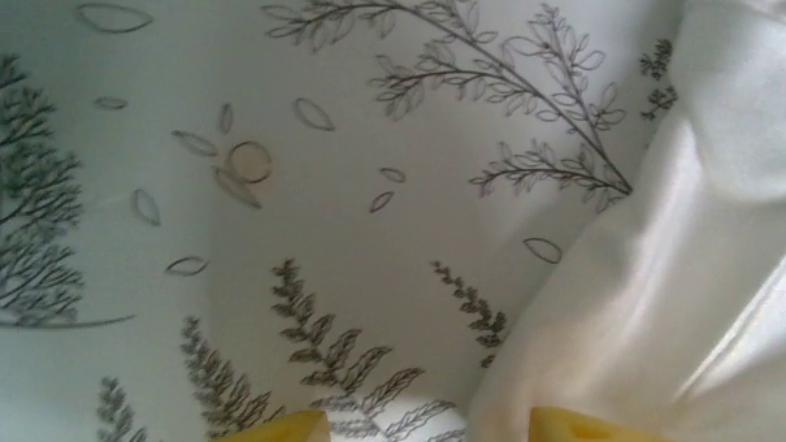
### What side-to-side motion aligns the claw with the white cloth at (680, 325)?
5.2 cm to the right.

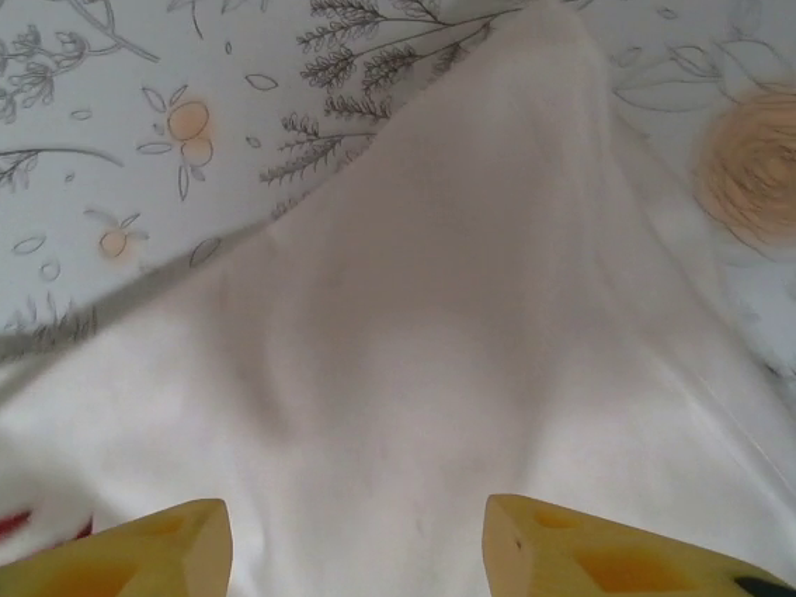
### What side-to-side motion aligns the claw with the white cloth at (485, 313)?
3.4 cm to the right.

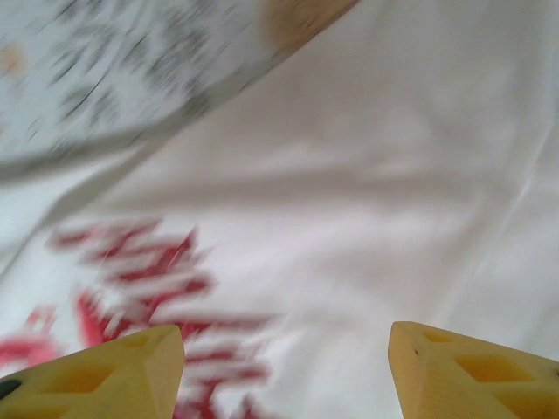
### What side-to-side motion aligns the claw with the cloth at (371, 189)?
3.6 cm to the right.

